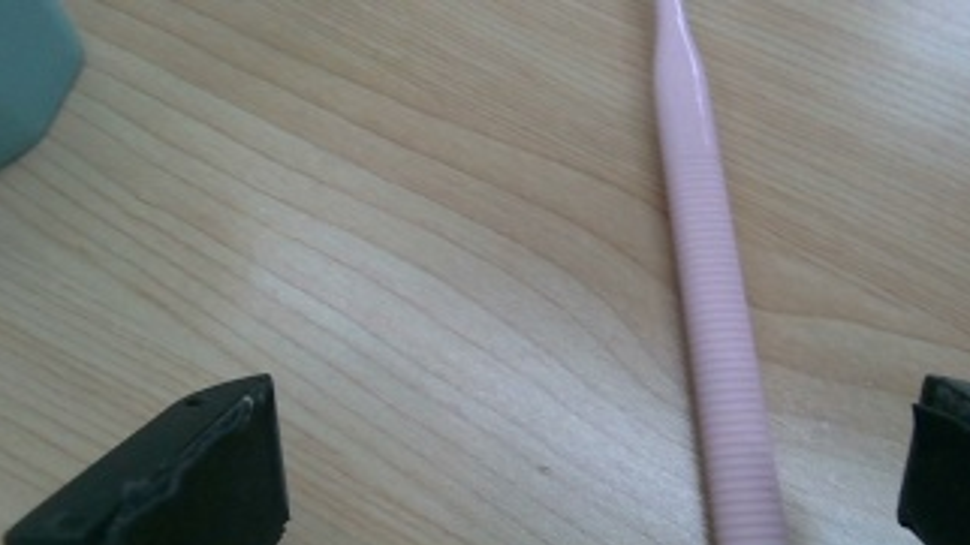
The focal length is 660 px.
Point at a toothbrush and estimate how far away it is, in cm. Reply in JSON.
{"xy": [739, 465], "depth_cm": 12.2}
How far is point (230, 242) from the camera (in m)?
0.16
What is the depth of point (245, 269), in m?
0.15
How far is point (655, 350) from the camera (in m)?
0.14
